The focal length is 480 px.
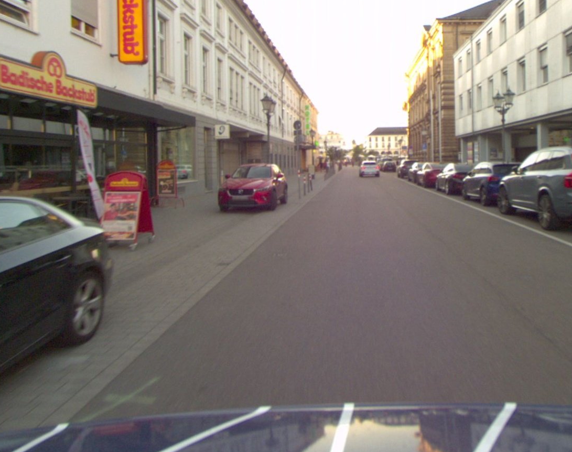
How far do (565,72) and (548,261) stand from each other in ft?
58.0

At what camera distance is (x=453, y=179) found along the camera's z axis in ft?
62.8

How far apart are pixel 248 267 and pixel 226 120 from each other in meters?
20.3

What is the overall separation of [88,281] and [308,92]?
2581 inches

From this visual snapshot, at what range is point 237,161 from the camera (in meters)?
38.6

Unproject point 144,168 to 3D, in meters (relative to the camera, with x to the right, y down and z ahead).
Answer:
(-4.80, -2.08, 17.48)

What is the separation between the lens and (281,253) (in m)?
8.82

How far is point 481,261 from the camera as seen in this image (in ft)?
24.1

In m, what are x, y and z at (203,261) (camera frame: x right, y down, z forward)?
(-1.33, 0.58, 8.60)

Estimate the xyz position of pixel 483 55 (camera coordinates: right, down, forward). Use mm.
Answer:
(15142, -12856, 33359)

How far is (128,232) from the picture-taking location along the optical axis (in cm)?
919

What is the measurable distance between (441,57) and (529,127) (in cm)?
2523

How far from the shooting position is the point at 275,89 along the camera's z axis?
42.9m

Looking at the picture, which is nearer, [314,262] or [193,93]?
[314,262]

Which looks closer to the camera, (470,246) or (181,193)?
(470,246)

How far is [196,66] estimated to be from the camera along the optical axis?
72.1 feet

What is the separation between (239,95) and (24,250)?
90.8ft

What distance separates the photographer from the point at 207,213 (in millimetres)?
16447

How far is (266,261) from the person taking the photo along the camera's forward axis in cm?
827

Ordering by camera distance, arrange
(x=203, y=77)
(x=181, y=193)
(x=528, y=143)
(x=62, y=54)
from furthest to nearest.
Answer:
1. (x=528, y=143)
2. (x=203, y=77)
3. (x=181, y=193)
4. (x=62, y=54)

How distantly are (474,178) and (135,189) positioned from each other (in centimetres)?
1173

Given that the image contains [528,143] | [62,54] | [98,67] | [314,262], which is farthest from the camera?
[528,143]

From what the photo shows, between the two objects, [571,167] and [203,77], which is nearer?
[571,167]
